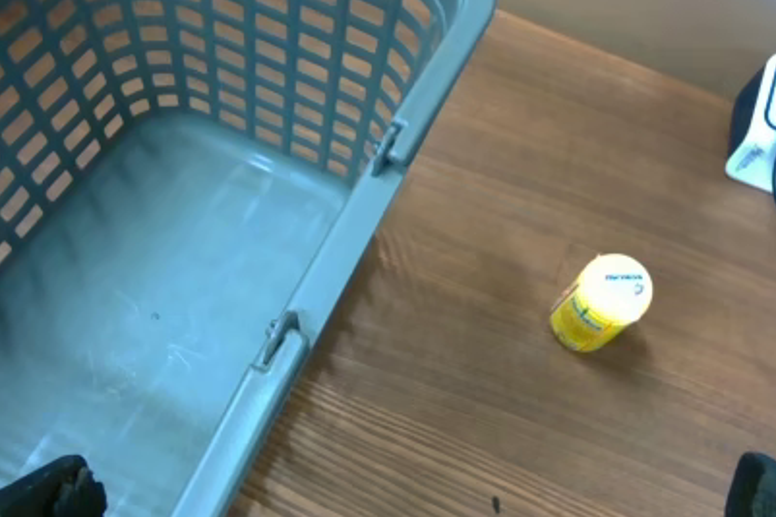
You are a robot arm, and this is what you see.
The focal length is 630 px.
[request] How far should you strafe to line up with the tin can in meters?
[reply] With respect to the gripper tips, the lateral displacement of the tin can is 0.146 metres right.
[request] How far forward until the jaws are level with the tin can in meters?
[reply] Looking down the gripper's axis, the fingertips are behind the tin can by 0.355 metres.
